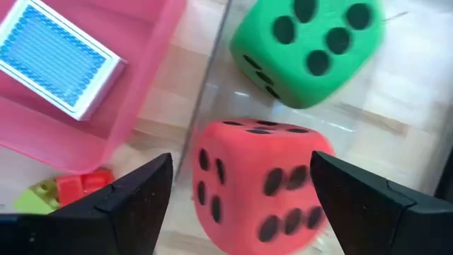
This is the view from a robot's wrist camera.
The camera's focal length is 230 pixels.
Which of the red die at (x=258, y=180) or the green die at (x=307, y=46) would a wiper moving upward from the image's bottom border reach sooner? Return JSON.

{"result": "the red die"}

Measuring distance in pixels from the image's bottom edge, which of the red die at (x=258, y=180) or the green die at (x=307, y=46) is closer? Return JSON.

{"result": "the red die"}

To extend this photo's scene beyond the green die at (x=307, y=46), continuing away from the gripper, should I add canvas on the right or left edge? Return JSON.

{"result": "right"}

